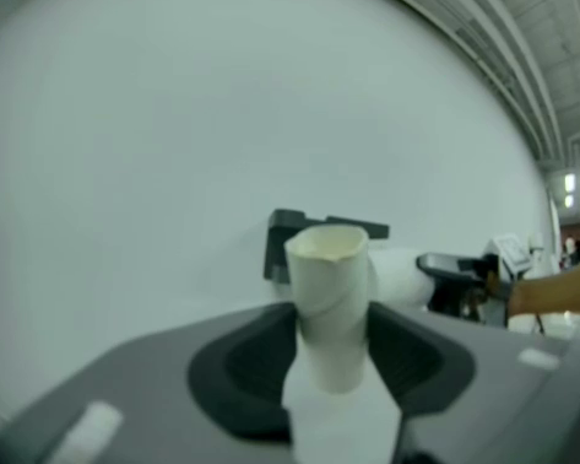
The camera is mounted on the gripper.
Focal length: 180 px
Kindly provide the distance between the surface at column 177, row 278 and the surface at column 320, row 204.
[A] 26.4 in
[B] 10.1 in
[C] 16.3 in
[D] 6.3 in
B
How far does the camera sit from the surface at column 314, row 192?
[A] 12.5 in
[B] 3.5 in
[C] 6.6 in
A
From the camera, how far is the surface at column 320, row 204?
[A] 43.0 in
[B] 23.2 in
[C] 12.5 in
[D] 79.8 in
C
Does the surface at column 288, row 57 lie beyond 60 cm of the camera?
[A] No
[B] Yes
A
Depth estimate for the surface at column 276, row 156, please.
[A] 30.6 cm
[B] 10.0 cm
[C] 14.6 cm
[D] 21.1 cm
A
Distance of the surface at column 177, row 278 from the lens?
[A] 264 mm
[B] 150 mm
A
